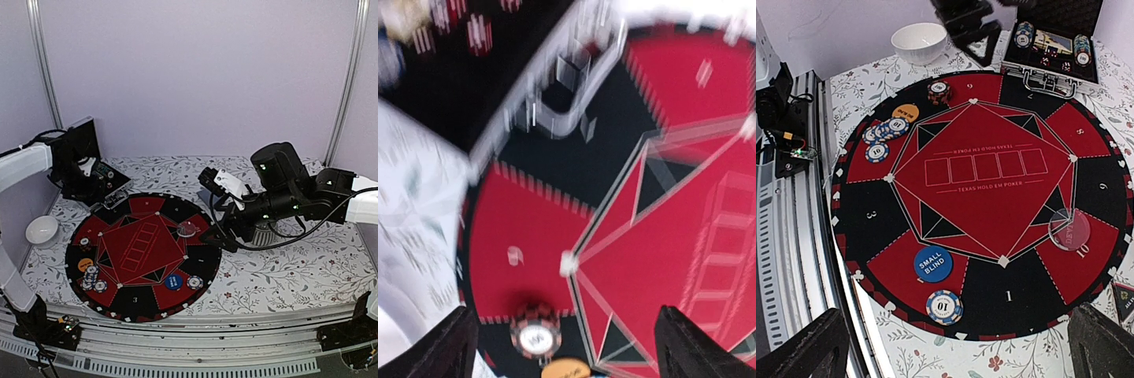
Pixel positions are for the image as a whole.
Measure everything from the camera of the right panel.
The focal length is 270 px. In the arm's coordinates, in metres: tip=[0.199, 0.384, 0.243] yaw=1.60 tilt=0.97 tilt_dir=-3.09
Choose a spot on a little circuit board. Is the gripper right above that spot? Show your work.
Little circuit board: at (798, 152)
Going straight down, the gripper lands at: (966, 328)
Gap right in the image ≈ -0.279 m
Gap up in the image ≈ 0.265 m
Image right, in the arm's axes = (cos(yaw), sin(yaw)) = (cos(1.60), sin(1.60)) = (-0.029, 1.000)
Image up, in the arm's axes = (-sin(yaw), cos(yaw)) = (-1.000, -0.029)
Move = gap right × image right + gap up × image up = -0.279 × (-0.029, 1.000) + 0.265 × (-1.000, -0.029) = (-0.257, -0.287) m
Goal = tip + move = (0.199, 0.384) + (-0.257, -0.287) = (-0.058, 0.097) m
Distance to move = √((-0.257)² + (-0.287)²) = 0.385 m
Lined up (within 0.02 m)? 0.385 ≥ 0.02, so no
